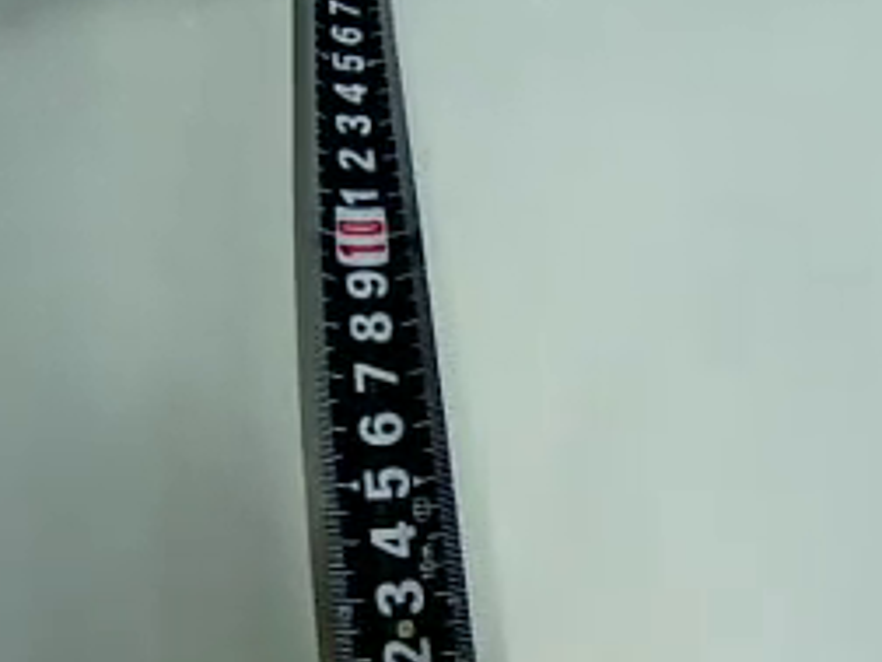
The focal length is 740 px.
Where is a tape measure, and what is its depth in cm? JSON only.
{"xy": [390, 548], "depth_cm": 12.3}
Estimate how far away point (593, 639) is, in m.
0.13
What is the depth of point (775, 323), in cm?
15.0
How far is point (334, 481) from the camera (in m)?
0.13
